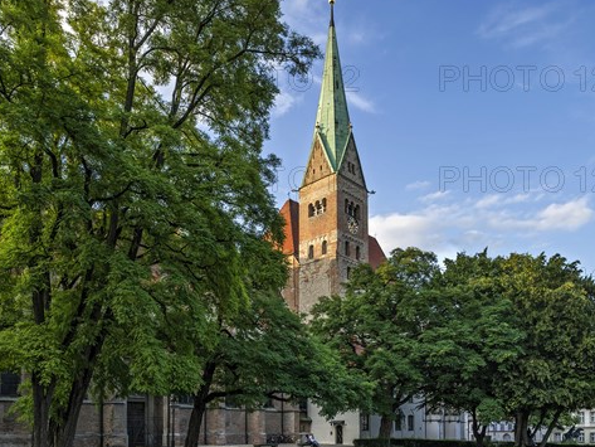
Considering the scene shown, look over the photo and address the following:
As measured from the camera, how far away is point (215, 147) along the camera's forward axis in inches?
743

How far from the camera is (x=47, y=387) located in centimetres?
1692

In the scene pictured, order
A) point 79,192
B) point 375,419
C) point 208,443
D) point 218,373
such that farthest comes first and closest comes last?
point 375,419, point 208,443, point 218,373, point 79,192

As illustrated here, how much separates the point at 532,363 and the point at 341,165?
37.8 meters

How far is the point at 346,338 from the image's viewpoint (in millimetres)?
41465

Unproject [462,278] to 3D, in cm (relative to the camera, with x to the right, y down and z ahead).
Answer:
(1043, 350, 4252)

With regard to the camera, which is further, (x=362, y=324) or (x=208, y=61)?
(x=362, y=324)

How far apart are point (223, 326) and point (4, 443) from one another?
11.7 m

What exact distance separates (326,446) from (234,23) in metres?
41.0

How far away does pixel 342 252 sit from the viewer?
68.7m

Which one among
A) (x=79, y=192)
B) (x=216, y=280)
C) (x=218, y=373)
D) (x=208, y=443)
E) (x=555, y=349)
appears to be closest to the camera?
(x=79, y=192)

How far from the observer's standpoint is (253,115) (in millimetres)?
21623

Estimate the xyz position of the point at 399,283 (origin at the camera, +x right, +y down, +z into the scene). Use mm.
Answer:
(6371, 3772, 42069)

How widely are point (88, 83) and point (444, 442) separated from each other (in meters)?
46.8

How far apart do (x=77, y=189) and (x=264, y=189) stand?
5.71m

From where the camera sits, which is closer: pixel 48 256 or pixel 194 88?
pixel 48 256

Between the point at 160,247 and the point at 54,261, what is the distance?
267 centimetres

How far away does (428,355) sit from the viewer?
3807 cm

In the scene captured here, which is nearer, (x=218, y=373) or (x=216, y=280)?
(x=216, y=280)

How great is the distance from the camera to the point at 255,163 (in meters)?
20.9

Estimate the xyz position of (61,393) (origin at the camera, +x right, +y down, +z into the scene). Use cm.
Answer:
(-604, 434, 1742)

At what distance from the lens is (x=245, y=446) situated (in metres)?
47.9

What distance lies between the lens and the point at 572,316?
37008mm
